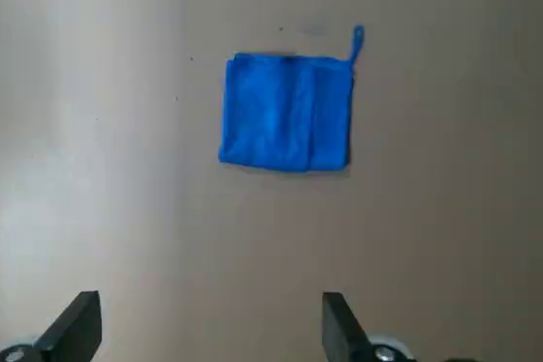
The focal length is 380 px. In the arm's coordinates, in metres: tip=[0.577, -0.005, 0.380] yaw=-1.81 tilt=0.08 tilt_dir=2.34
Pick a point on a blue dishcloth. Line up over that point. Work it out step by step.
Blue dishcloth: at (287, 104)
Where the gripper would land: (240, 155)
Gap right in the picture ≈ 0.062 m
Gap up in the picture ≈ 0.069 m
Picture right, in the arm's axes = (cos(yaw), sin(yaw)) = (cos(-1.81), sin(-1.81)) = (-0.237, -0.972)
Picture up, in the arm's axes = (-sin(yaw), cos(yaw)) = (0.972, -0.237)
Move = gap right × picture right + gap up × picture up = 0.062 × (-0.237, -0.972) + 0.069 × (0.972, -0.237) = (0.052, -0.077) m
Goal = tip + move = (0.577, -0.005) + (0.052, -0.077) = (0.629, -0.082) m
Distance to move = √(0.052² + (-0.077)²) = 0.093 m
Lined up already (within 0.02 m)? 0.093 ≥ 0.02, so no
